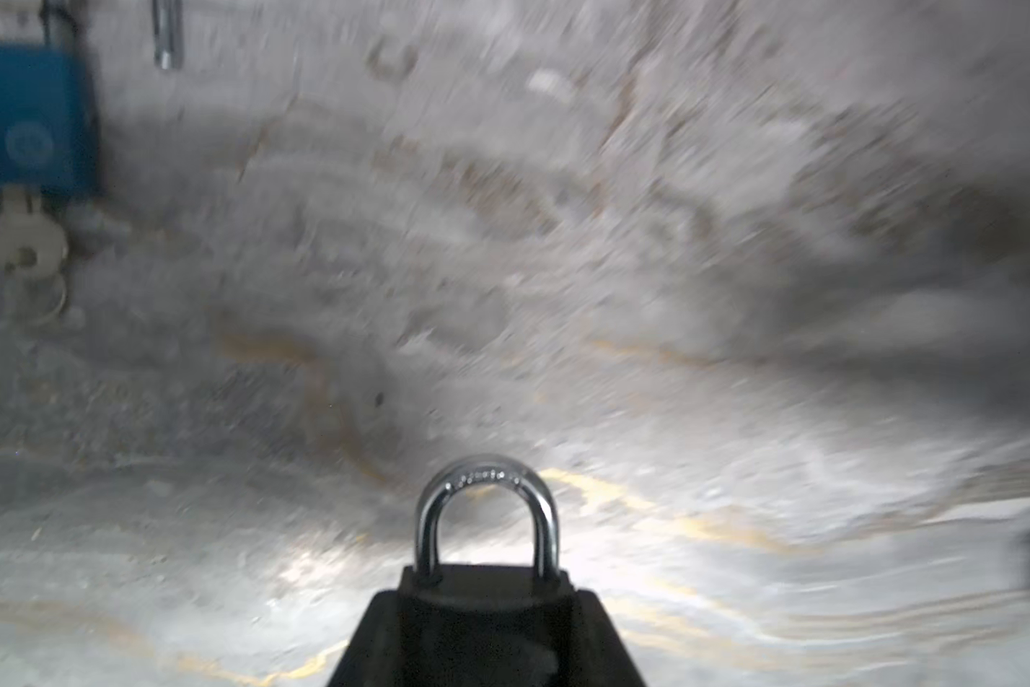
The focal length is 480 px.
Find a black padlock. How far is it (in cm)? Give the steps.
Pixel: (483, 616)
Endpoints: (399, 602), (571, 602)
Apparent size = 571 − 399 = 172 px
Real size ≈ 3.1 cm
Distance from the camera = focal length × real size / apparent size = 480 × 3.1 / 172 = 8.7 cm
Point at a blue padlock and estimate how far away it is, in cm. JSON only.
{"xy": [7, 111], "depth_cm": 12.5}
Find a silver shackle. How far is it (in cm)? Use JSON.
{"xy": [436, 499], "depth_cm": 9.4}
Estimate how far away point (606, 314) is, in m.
0.161
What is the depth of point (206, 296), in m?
0.145
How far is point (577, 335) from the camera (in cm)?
16.0
